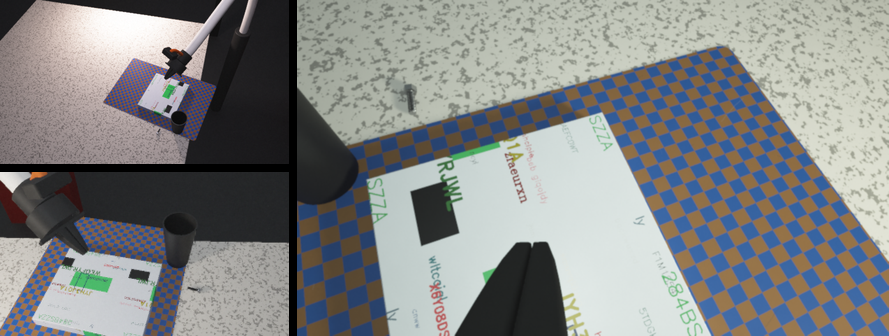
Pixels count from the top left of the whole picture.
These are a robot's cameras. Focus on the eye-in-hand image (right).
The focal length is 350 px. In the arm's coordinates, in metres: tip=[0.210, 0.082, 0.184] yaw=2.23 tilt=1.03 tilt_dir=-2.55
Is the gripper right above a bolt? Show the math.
Bolt: at (410, 97)
Where the gripper would land, going straight down: (544, 289)
Error right in the picture ≈ -0.120 m
Error up in the picture ≈ 0.155 m
Picture right, in the arm's axes = (cos(yaw), sin(yaw)) = (cos(2.23), sin(2.23)) = (-0.612, 0.790)
Picture up, in the arm's axes = (-sin(yaw), cos(yaw)) = (-0.790, -0.612)
Move = error right × picture right + error up × picture up = -0.120 × (-0.612, 0.790) + 0.155 × (-0.790, -0.612) = (-0.049, -0.190) m
New position = tip + move = (0.210, 0.082) + (-0.049, -0.190) = (0.161, -0.108) m
Distance to move = √((-0.049)² + (-0.190)²) = 0.196 m
Lined up (within 0.02 m)? 0.196 ≥ 0.02, so no
